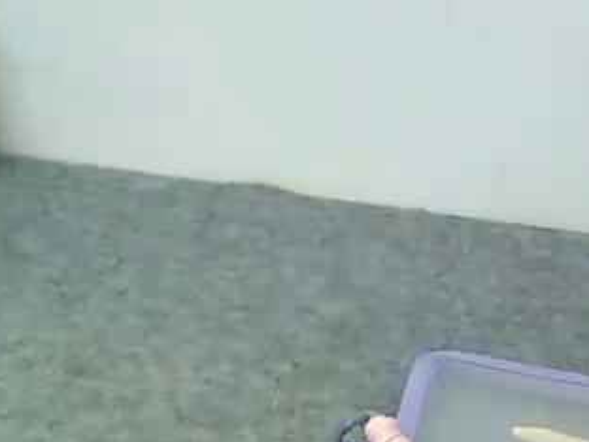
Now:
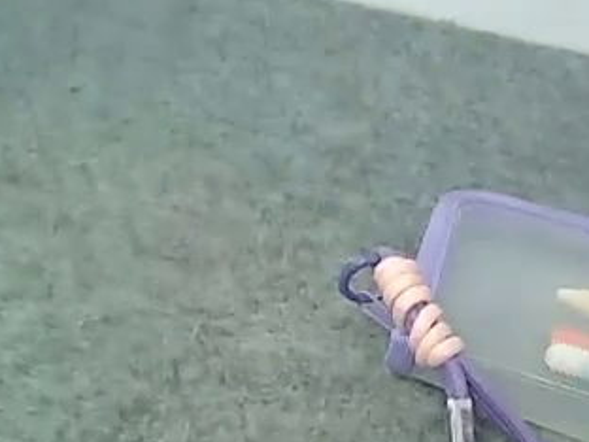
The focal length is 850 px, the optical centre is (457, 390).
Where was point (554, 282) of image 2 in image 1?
[509, 422]
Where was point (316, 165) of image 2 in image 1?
[317, 338]
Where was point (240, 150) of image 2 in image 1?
[255, 331]
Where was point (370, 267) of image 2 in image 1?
[360, 425]
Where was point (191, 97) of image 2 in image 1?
[215, 291]
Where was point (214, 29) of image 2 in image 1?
[230, 233]
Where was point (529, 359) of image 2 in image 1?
out of view
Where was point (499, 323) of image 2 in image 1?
out of view
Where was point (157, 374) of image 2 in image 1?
out of view
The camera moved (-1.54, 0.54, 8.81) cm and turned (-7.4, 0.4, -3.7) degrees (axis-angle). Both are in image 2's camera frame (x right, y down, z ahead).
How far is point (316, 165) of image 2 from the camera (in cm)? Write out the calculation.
Match in image 1: (317, 338)
Lens distortion: small
Without the rotation = (317, 338) rotated by (7.4, -0.4, 3.7) degrees = (316, 217)
Parallax in y = 217 − 165 = 52 px
Pixels from centre = 217 − 390 = -173 px
Depth = (focal length × move down − pixels from centre × move ahead) / parallax = (850 × 0.54 − (-173) × 8.81) / 52 = (459 − (-1524.13)) / 52 = 1983.13 / 52 = 38.1 cm
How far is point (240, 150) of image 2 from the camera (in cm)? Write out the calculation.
Match in image 1: (255, 331)
Lens distortion: small
Without the rotation = (255, 331) rotated by (7.4, -0.4, 3.7) degrees = (253, 205)
Parallax in y = 205 − 150 = 55 px
Pixels from centre = 205 − 390 = -185 px
Depth = (focal length × move down − pixels from centre × move ahead) / parallax = (850 × 0.54 − (-185) × 8.81) / 55 = (459 − (-1629.85)) / 55 = 2088.85 / 55 = 38.0 cm
